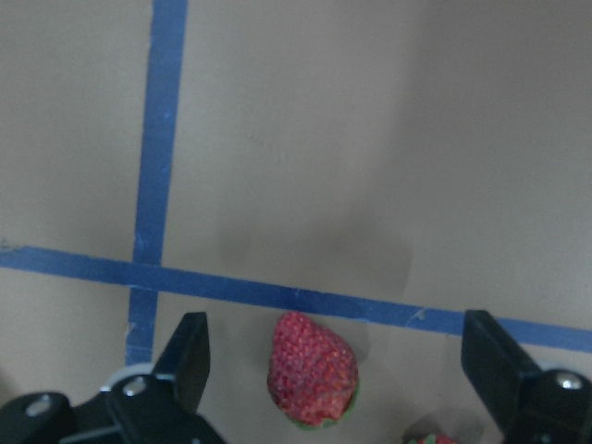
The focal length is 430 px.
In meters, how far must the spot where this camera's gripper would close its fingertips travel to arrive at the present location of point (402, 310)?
0.026

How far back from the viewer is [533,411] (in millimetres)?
89

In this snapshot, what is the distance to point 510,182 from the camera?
144 mm

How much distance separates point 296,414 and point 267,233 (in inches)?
2.37

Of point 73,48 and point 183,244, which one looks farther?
point 183,244

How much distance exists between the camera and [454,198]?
0.476ft

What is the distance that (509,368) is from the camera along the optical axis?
0.366 feet

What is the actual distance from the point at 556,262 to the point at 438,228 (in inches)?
1.81

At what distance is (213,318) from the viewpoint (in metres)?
0.158

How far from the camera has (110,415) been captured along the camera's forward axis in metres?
0.092

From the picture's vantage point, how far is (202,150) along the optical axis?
0.137 metres

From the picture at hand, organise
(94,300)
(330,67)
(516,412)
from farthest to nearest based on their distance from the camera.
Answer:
1. (94,300)
2. (330,67)
3. (516,412)

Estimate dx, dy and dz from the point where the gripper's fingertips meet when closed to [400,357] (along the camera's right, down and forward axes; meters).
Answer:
(0.026, 0.014, 0.008)

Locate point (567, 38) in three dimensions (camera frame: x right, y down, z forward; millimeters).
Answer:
(79, -55, 129)

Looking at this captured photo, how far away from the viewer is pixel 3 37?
12.4 cm

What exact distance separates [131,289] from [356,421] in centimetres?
10.4

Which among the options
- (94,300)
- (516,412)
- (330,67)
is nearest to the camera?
(516,412)

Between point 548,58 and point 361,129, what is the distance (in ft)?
0.198

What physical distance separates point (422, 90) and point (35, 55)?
4.54 inches

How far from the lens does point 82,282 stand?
15.1 cm

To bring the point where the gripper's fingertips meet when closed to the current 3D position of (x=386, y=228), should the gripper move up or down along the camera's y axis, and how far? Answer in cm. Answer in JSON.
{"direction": "up", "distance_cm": 3.6}

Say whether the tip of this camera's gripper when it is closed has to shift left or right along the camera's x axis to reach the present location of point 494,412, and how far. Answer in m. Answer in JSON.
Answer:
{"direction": "right", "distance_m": 0.042}

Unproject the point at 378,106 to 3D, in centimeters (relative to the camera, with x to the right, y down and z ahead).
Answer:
(2.3, -3.5, 13.4)

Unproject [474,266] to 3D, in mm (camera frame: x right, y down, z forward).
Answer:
(61, 17, 154)

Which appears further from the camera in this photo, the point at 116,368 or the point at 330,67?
the point at 116,368

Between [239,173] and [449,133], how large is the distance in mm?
68

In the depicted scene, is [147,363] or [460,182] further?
[147,363]
